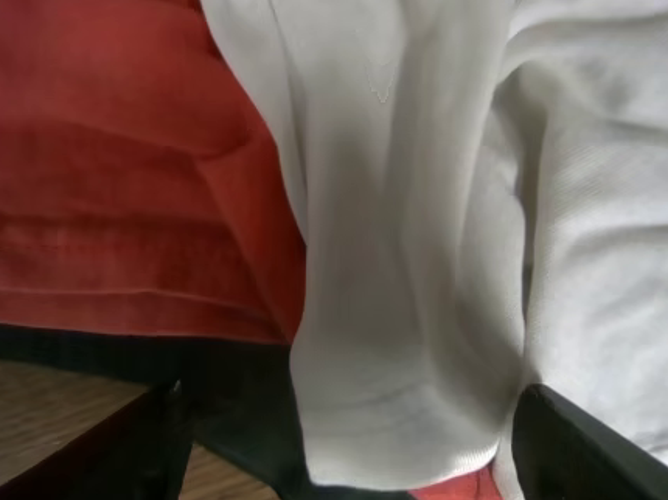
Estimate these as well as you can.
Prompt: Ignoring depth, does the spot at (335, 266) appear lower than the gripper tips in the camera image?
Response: no

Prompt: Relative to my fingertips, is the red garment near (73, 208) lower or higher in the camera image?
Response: higher

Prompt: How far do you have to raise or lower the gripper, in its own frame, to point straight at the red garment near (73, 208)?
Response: 0.033 m up

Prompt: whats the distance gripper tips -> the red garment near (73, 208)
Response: 0.067 m

